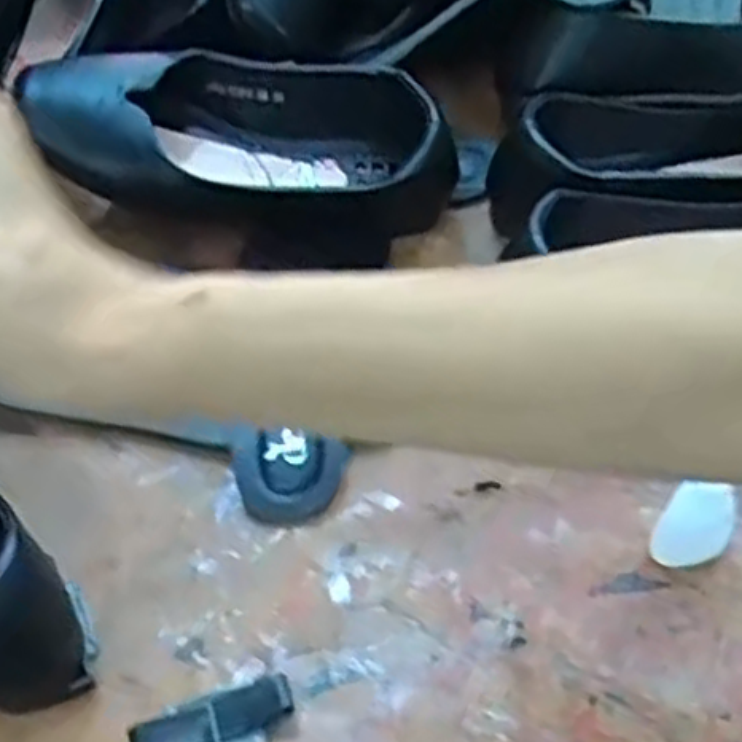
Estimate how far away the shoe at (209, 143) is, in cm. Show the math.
Edge pixels: (23, 119), (458, 160)
Real size across the view ≈ 23.4 cm
Size in pixels = √((458 - 23)² + (160 - 119)²) = 437 px
Focal length ≈ 1050 px
Depth = focal length × real size / size in pixels = 1050 × 23.4 / 437 = 56.2 cm
